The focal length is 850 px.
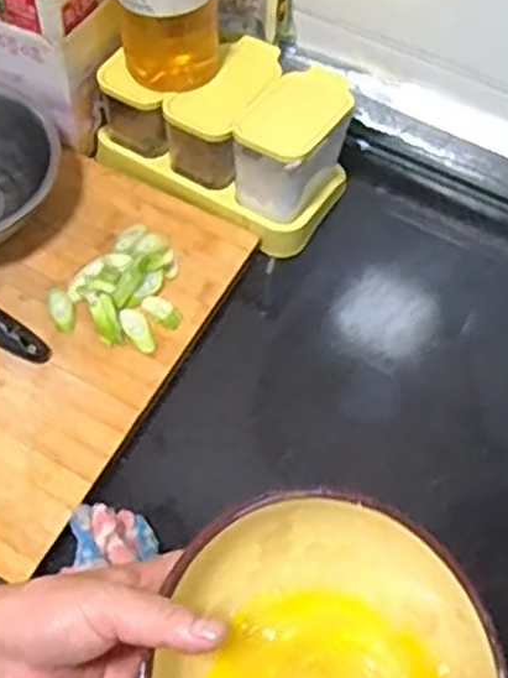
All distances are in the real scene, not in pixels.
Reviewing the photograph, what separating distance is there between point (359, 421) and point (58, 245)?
28.5 centimetres

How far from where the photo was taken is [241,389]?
0.680 m

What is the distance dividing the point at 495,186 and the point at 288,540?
42.3 cm

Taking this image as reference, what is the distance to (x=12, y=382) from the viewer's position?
0.639 m

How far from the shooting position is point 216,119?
2.232 feet

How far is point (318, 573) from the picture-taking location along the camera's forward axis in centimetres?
48.7

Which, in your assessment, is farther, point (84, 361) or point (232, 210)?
point (232, 210)

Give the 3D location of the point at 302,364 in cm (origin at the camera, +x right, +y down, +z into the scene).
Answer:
(3.8, 1.9, 69.2)

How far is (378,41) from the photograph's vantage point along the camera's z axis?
0.770 metres

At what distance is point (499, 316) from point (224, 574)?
0.394 metres

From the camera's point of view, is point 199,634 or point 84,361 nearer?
point 199,634

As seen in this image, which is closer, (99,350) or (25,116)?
(99,350)

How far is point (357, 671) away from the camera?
1.505 ft

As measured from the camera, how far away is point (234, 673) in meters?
0.448

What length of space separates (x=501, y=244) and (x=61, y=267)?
0.402m

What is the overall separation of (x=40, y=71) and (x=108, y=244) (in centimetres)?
15.3

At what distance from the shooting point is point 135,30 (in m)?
0.674

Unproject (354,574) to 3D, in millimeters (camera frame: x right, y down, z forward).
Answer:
(54, 128, 481)

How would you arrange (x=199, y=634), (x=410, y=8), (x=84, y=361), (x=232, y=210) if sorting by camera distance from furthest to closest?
1. (x=410, y=8)
2. (x=232, y=210)
3. (x=84, y=361)
4. (x=199, y=634)

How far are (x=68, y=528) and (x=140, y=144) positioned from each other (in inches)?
13.88

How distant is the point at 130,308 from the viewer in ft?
2.197

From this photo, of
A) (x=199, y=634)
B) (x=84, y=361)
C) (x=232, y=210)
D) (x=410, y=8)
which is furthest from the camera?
(x=410, y=8)

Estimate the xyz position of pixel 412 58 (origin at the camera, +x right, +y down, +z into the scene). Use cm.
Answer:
(14.3, -25.5, 76.6)
